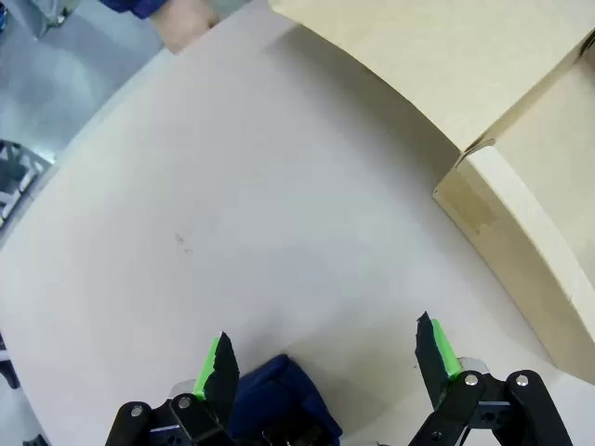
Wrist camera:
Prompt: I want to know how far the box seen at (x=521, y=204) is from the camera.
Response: Approx. 0.144 m.

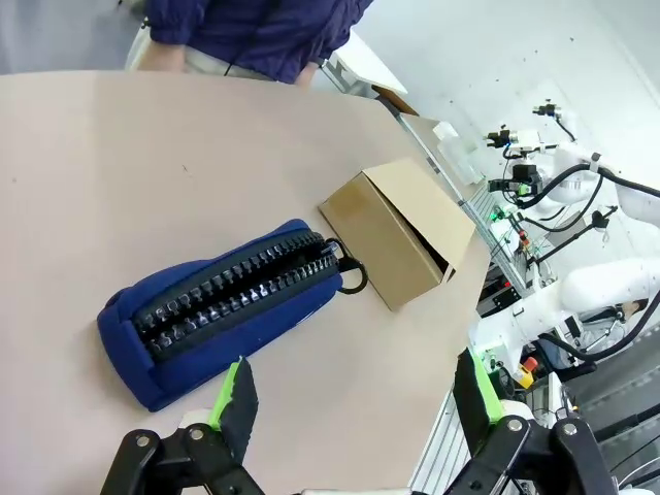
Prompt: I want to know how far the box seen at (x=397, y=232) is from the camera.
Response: Approx. 0.478 m.

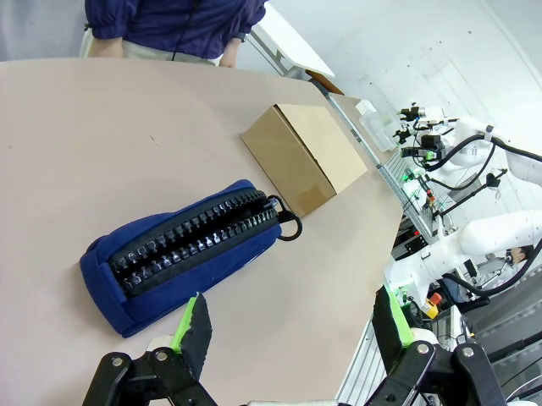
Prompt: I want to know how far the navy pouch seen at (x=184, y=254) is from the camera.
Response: Approx. 0.222 m.

